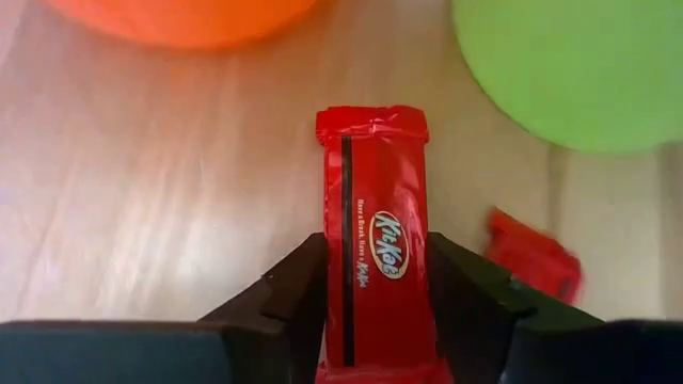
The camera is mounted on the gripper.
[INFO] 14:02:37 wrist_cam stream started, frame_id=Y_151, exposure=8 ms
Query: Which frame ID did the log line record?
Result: Y_151
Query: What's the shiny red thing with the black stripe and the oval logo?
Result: A wrapped KitKat bar
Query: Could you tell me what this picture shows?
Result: A red-wrapped KitKat sits between two dark gripper fingers above a pale wooden surface, with another red item nearby and rounded orange and green objects at the top.
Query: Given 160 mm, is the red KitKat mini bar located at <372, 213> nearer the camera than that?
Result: yes
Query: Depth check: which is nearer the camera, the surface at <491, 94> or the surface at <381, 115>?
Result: the surface at <381, 115>
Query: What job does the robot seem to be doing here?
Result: It seems to be picking up or moving a wrapped KitKat with its gripper.
